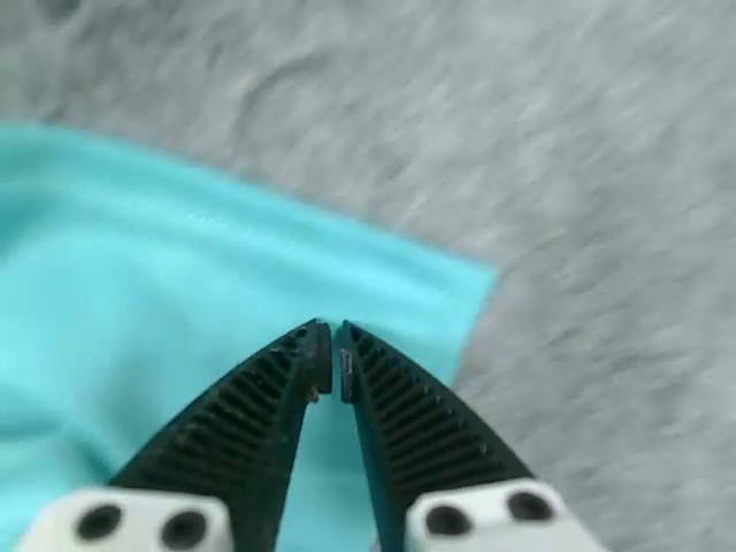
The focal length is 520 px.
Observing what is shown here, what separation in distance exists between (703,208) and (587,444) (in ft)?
0.228

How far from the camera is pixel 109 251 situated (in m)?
0.114

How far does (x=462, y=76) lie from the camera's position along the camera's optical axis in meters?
0.110

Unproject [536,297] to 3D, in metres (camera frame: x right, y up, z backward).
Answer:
(0.043, -0.007, -0.129)

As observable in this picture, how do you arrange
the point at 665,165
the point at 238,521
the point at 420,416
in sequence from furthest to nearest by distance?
the point at 665,165 → the point at 420,416 → the point at 238,521

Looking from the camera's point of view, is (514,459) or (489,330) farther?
(489,330)

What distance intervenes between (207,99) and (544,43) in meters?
0.071

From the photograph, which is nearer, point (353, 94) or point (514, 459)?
point (514, 459)

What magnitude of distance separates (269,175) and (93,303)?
0.049 metres

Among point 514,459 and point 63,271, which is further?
point 63,271

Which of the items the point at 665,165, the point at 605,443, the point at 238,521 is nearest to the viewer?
the point at 238,521

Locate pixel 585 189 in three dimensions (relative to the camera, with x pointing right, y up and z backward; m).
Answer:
(0.052, 0.018, -0.121)

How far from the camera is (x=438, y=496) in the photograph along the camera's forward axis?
3.00 inches

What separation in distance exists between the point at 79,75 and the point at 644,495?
18.2 cm

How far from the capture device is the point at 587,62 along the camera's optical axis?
0.112 metres

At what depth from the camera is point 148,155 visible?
0.356 ft

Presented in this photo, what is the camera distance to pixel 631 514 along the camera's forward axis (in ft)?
0.518

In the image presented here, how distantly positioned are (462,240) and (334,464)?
0.213 feet

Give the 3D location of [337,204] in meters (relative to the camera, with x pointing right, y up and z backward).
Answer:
(-0.005, 0.015, -0.116)

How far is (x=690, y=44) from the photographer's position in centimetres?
11.3

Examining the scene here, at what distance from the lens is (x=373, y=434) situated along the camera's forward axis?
9.4 cm

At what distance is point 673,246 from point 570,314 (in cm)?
2.9

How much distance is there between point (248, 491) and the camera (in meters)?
0.081
